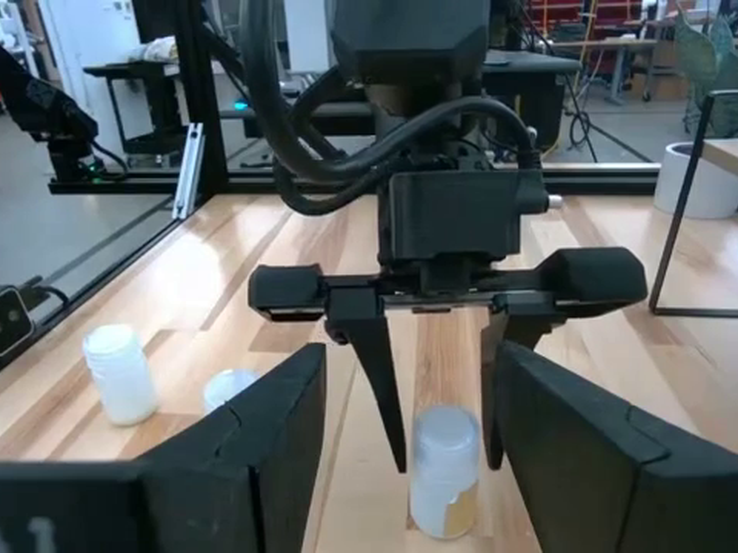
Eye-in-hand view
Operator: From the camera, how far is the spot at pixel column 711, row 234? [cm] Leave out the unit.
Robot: 58.6
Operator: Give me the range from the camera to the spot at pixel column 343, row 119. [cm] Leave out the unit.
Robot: 129.2
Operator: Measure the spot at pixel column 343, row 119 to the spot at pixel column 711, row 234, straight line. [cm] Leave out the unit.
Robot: 91.8
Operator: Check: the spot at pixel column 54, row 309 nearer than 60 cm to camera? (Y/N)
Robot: Y
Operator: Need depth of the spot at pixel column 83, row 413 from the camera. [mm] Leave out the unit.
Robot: 336
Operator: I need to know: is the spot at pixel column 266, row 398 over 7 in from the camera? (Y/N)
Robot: N
